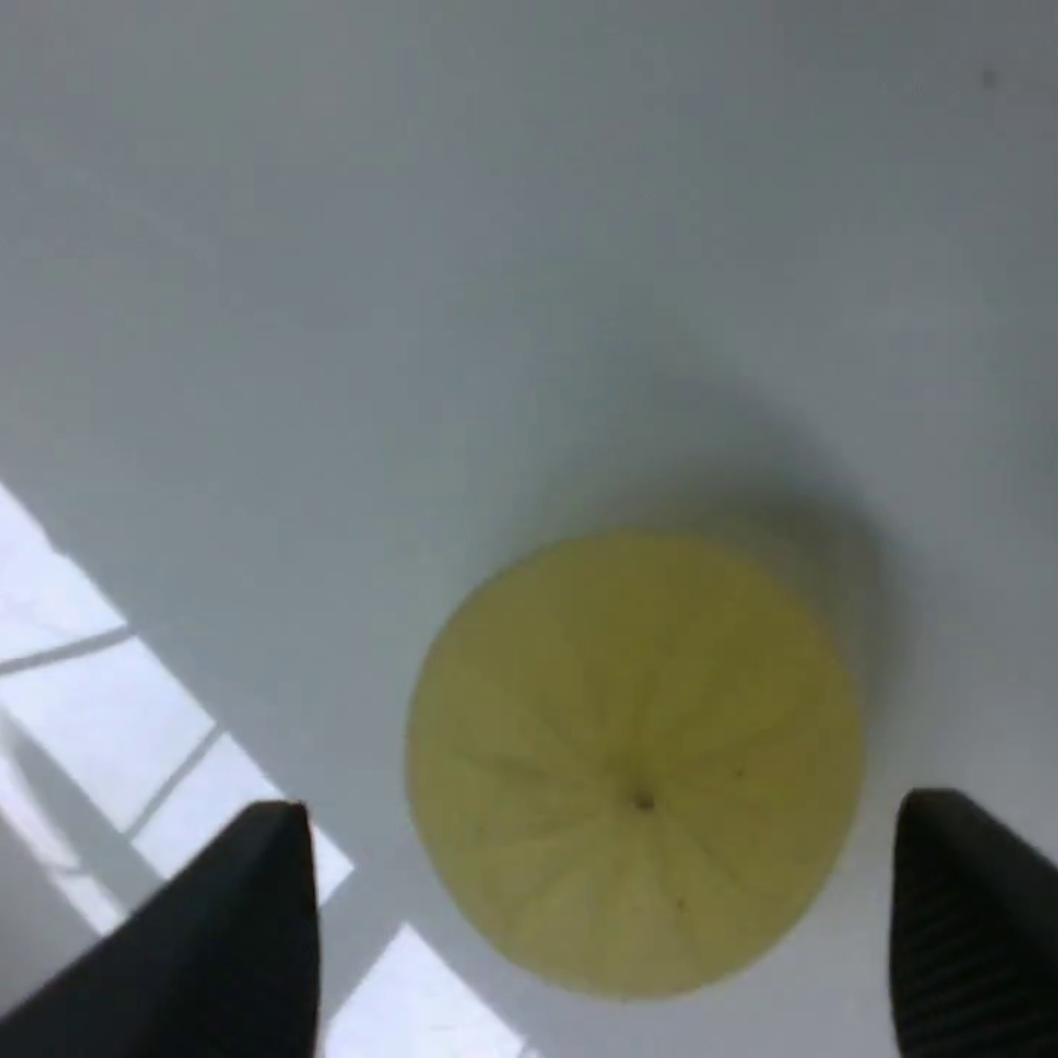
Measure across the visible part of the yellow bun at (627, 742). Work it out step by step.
True size ≈ 5.8 cm
Endpoints: (540, 553), (732, 971)
Size in pixels = √((732 − 540)² + (971 − 553)²) = 460 px
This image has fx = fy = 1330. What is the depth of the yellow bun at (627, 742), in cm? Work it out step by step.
Distance from the camera = focal length × true size / size in pixels = 1330 × 5.8 / 460 = 16.8 cm
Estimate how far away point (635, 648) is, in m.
0.163
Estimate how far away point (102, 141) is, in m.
0.202
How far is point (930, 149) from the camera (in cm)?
17.2
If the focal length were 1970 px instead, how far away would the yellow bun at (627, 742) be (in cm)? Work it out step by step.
Distance from the camera = focal length × true size / size in pixels = 1970 × 5.8 / 460 = 24.8 cm
